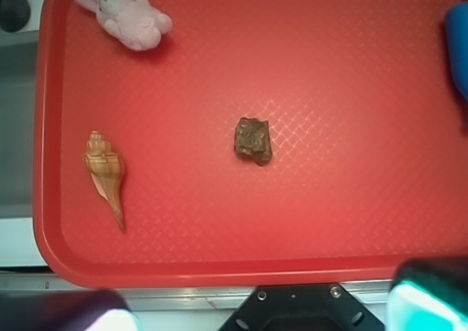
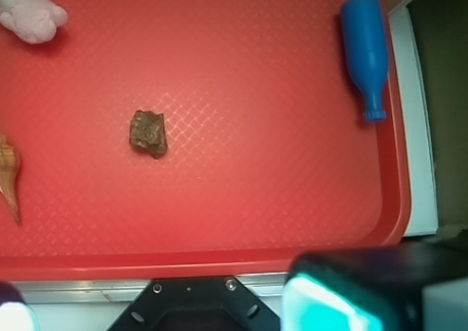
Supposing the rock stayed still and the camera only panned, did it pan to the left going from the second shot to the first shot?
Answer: yes
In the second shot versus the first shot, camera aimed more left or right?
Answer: right
